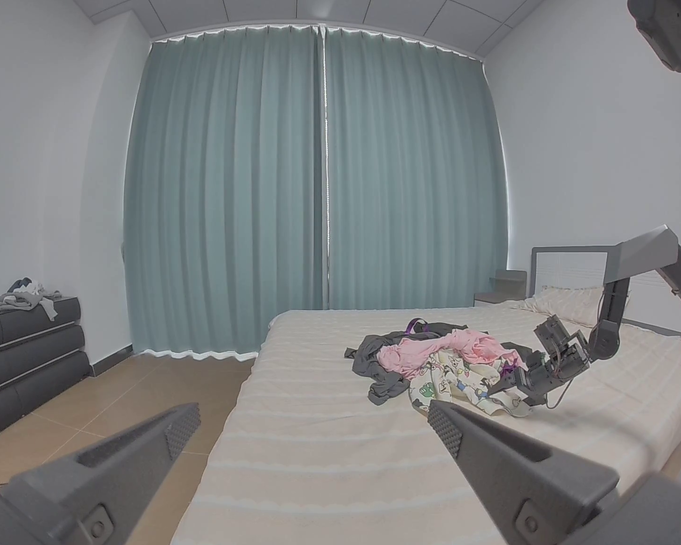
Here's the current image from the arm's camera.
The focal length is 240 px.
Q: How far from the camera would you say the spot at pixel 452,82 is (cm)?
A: 189.7 cm
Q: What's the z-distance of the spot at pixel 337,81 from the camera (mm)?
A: 1704 mm
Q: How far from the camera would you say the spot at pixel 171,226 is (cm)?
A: 155.6 cm
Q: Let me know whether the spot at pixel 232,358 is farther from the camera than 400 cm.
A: no
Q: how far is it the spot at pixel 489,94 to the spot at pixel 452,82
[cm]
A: 44.4 cm
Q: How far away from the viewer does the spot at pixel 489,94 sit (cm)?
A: 196.8 cm
